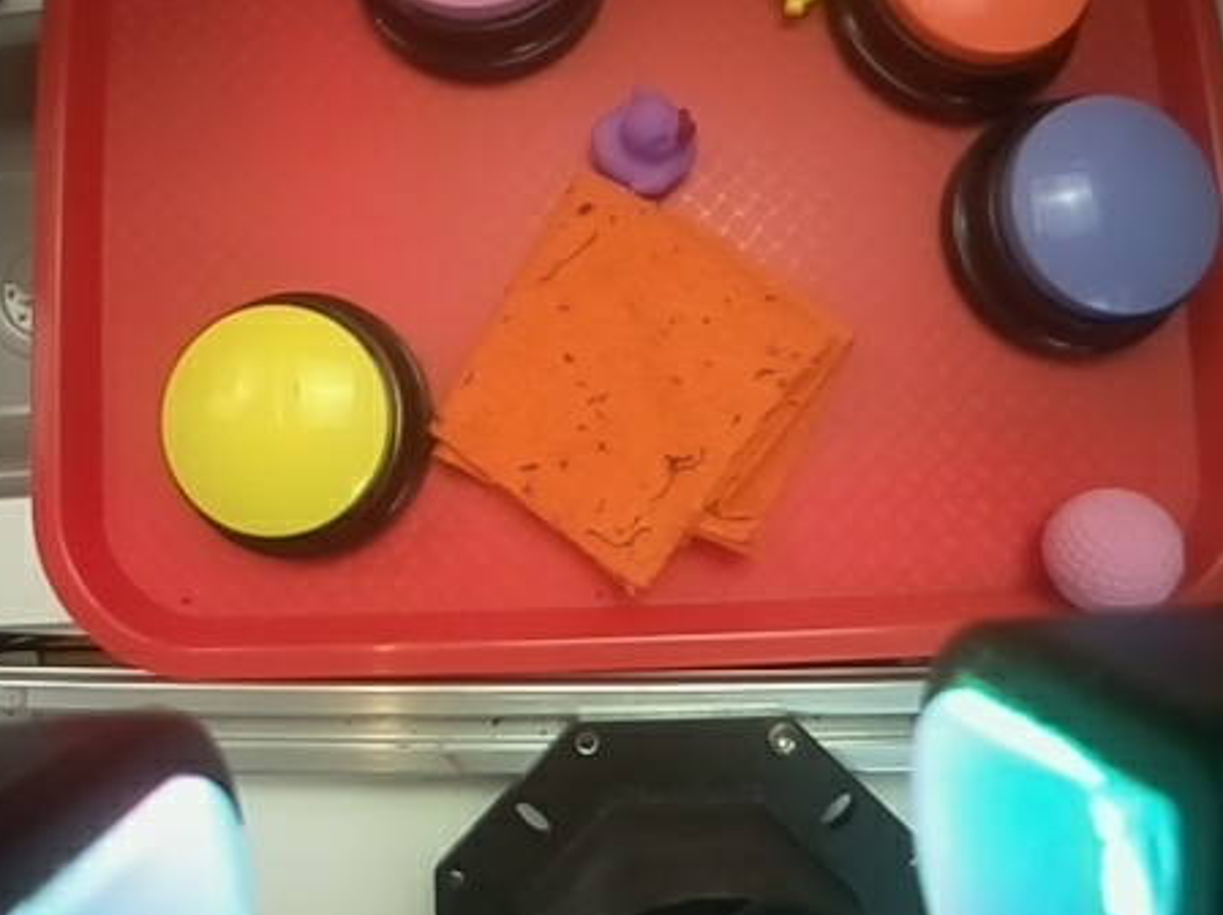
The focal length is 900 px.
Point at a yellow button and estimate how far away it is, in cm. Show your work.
Pixel: (284, 420)
Edge pixels: (162, 426), (429, 426)
Apparent size = 429 - 162 = 267 px
Actual size ≈ 7.9 cm
Depth = focal length × actual size / apparent size = 900 × 7.9 / 267 = 26.6 cm
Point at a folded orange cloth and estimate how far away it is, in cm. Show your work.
Pixel: (641, 388)
Edge pixels: (560, 534), (729, 244)
Apparent size = √((729 - 560)² + (534 - 244)²) = 336 px
Actual size ≈ 10.5 cm
Depth = focal length × actual size / apparent size = 900 × 10.5 / 336 = 28.1 cm
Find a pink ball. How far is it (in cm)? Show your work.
Pixel: (1112, 551)
Edge pixels: (1041, 548), (1186, 548)
Apparent size = 1186 - 1041 = 145 px
Actual size ≈ 4.7 cm
Depth = focal length × actual size / apparent size = 900 × 4.7 / 145 = 29.2 cm
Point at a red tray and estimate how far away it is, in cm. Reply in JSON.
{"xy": [77, 189], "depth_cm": 29.8}
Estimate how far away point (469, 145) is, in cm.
30.5
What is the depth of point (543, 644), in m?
0.282
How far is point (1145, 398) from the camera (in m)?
0.297
